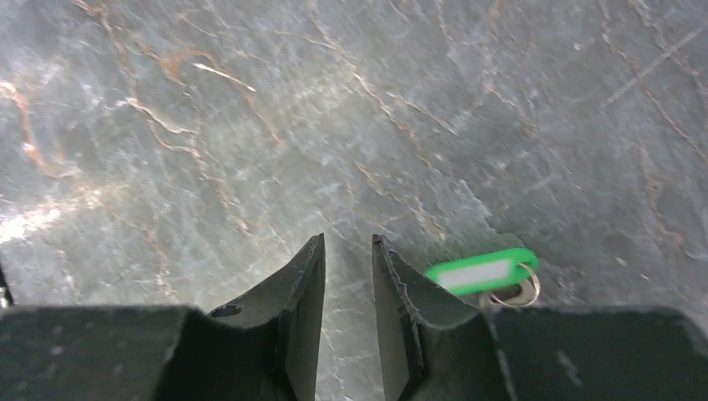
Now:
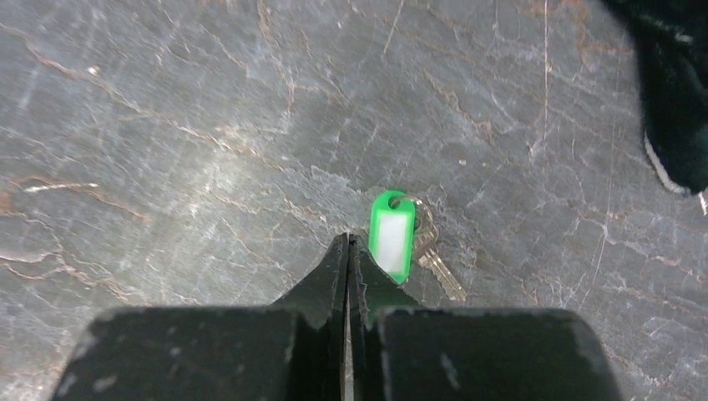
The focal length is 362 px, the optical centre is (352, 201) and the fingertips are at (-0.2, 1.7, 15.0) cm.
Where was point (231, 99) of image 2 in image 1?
[419, 71]
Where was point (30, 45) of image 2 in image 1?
out of view
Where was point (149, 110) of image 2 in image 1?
[334, 42]
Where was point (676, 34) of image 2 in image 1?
out of view
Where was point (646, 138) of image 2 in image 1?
out of view
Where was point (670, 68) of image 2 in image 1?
out of view
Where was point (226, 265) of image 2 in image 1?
[328, 227]
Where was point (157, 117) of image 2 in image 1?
[339, 53]
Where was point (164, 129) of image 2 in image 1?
[340, 67]
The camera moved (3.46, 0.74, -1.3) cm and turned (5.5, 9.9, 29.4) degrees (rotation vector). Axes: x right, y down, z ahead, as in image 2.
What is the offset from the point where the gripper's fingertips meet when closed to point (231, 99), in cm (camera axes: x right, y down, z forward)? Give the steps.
Match in image 1: (419, 71)
Lens distortion: small
With the camera's turn undone = (419, 71) rotated by (-5.5, -9.9, -29.4) degrees = (296, 108)
Parallax in x = 296 − 231 = 65 px
Pixels from centre = 296 − 352 = -56 px
Depth = (focal length × move right − pixels from centre × move ahead) / parallax = (362 × 3.46 − (-56) × (-1.3)) / 65 = (1252.52 − 72.8) / 65 = 1179.72 / 65 = 18.1 cm
Right of the camera = (x − centre x) × depth / focal length = (231 − 352) × 18.1 / 362 = -6.1 cm
Down from the camera = (y − centre y) × depth / focal length = (99 − 201) × 18.1 / 362 = -5.1 cm
From the fingertips = (right, down, depth) − fingertips = (-6.1, -5.1, 18.1) − (-0.2, 1.7, 15.0) = (-5.9, -6.8, 3.1) cm
Between the fingers? no
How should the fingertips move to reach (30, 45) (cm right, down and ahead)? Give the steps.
Match in image 1: out of view, so can't triangulate
Depth by eye ≈ 17.4 cm
Right of the camera ≈ -15.6 cm
Down from the camera ≈ -7.6 cm
From the fingertips = (right, down, depth) − fingertips = (-15.6, -7.6, 17.4) − (-0.2, 1.7, 15.0) = (-15.4, -9.3, 2.4) cm
Between the fingers? no
